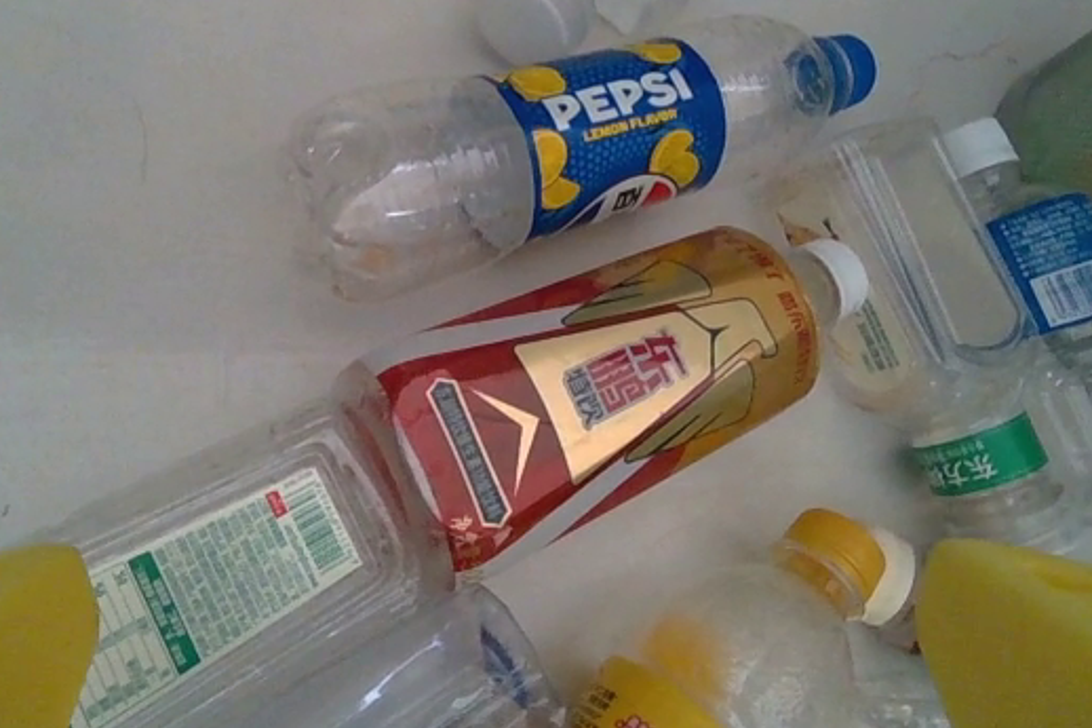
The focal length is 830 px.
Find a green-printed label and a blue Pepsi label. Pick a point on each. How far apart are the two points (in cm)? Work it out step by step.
Green-printed label: pixel (993, 456), depth ≈ 28.6 cm
Blue Pepsi label: pixel (625, 127), depth ≈ 26.1 cm
Difference across the image ≈ 17.2 cm
Depth difference = 28.6 − 26.1 = 2.5 cm
Straight-line distance = √(difference across the image² + depth difference²) = √(17.2² + 2.5²) = 17.4 cm
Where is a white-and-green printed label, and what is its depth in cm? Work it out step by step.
Pixel: (188, 598)
Edge pixels: (149, 545), (219, 658)
Apparent size = √((219 − 149)² + (658 − 545)²) = 133 px
Physical size ≈ 2.9 cm
Depth = focal length × physical size / apparent size = 830 × 2.9 / 133 = 18.1 cm
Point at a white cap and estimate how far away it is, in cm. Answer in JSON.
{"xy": [536, 11], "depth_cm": 28.7}
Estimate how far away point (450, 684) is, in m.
0.212
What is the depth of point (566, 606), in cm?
26.6
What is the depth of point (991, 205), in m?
0.323
